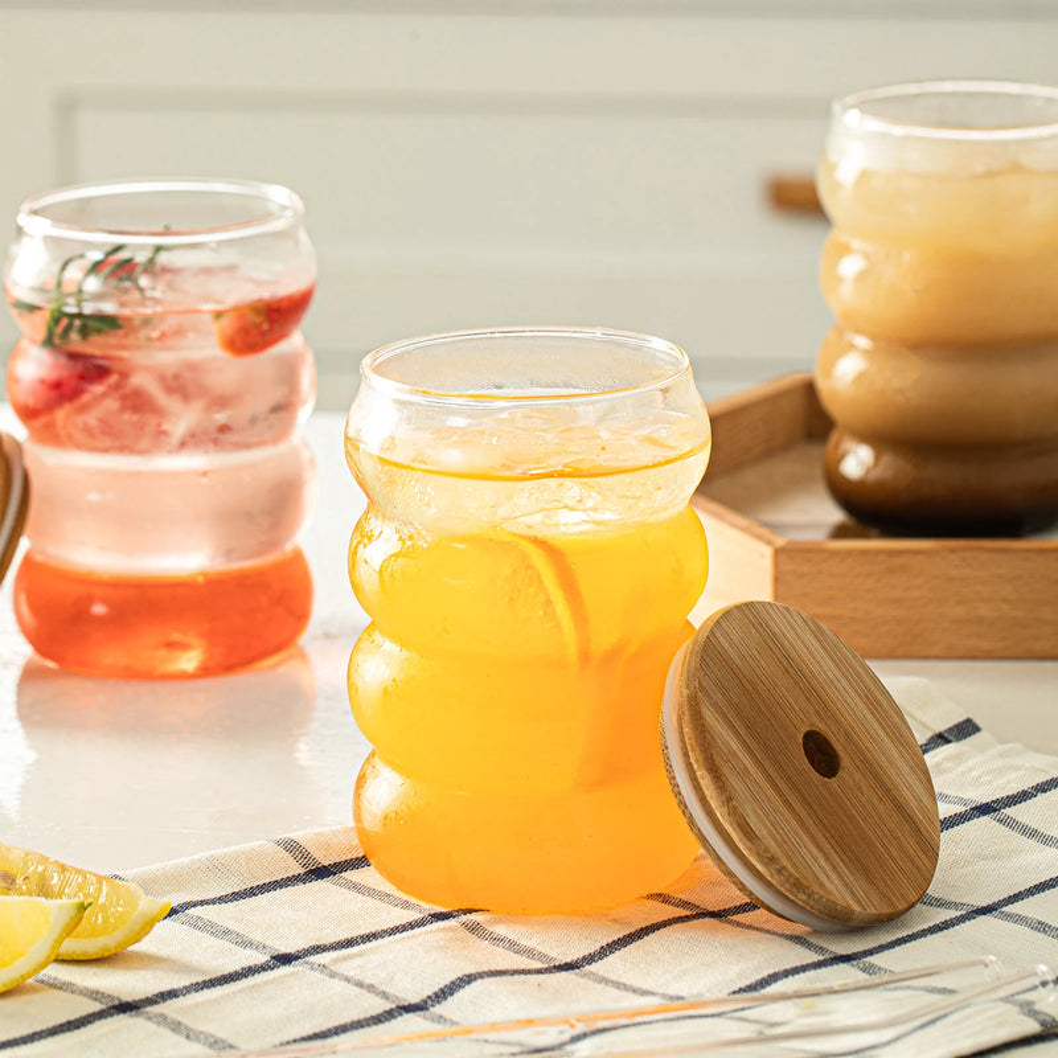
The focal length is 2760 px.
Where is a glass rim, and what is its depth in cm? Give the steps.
Pixel: (519, 394)
Edges: (360, 373), (688, 360)
Size in the image = √((688 − 360)² + (373 − 360)²) = 328 px
Actual size ≈ 7.3 cm
Depth = focal length × actual size / size in the image = 2760 × 7.3 / 328 = 61.4 cm
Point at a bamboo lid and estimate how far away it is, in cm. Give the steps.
Pixel: (799, 769)
Edges: (709, 618), (889, 917)
Size in the image = √((889 − 709)² + (917 − 618)²) = 349 px
Actual size ≈ 7.5 cm
Depth = focal length × actual size / size in the image = 2760 × 7.5 / 349 = 59.3 cm
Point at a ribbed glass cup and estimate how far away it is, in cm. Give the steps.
Pixel: (521, 610)
Edges: (513, 911), (533, 328)
Size in the image = √((533 − 513)² + (911 − 328)²) = 583 px
Actual size ≈ 12.9 cm
Depth = focal length × actual size / size in the image = 2760 × 12.9 / 583 = 61.1 cm
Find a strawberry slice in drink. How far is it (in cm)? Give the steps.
Pixel: (49, 378)
Edges: (8, 388), (109, 365)
Size in the image = √((109 − 8)² + (388 − 365)²) = 104 px
Actual size ≈ 2.8 cm
Depth = focal length × actual size / size in the image = 2760 × 2.8 / 104 = 74.3 cm
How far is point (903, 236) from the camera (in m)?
0.792
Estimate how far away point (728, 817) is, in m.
0.579
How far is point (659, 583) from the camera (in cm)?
61.1
